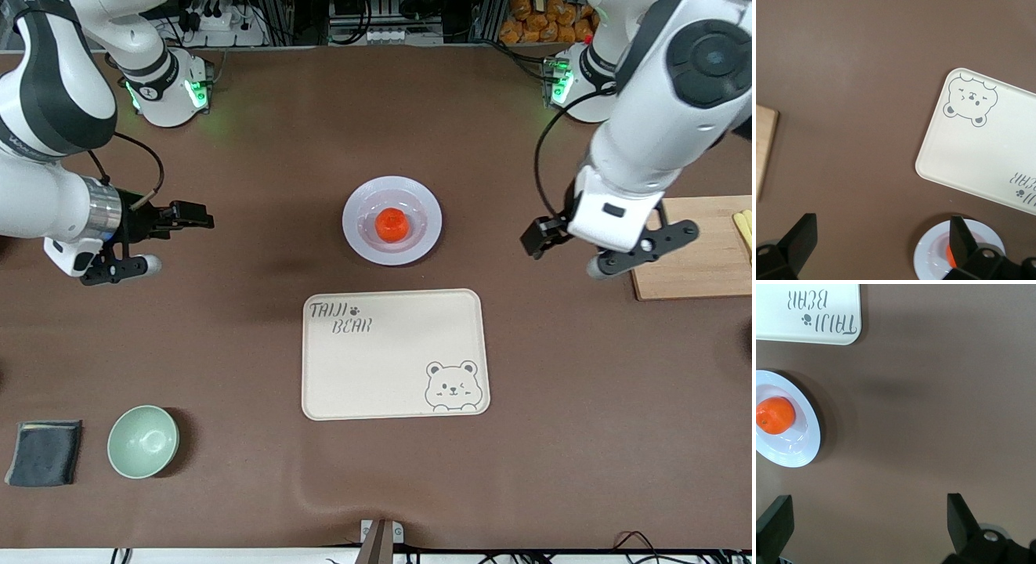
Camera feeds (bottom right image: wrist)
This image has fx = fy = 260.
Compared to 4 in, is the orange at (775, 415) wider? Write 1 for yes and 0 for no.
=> 0
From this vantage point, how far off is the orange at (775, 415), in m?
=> 0.494 m.
